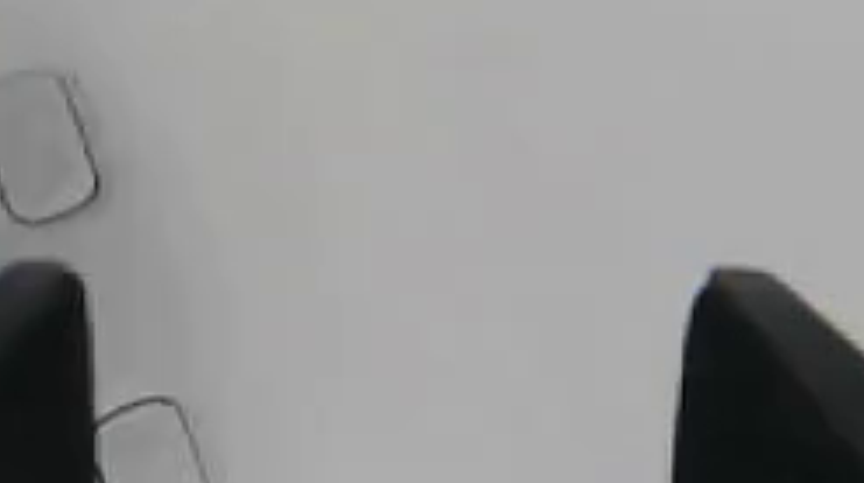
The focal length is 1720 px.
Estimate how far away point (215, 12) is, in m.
0.243
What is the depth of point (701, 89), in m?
0.252
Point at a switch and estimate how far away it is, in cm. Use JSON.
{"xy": [26, 113], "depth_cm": 20.9}
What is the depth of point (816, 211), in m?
0.251
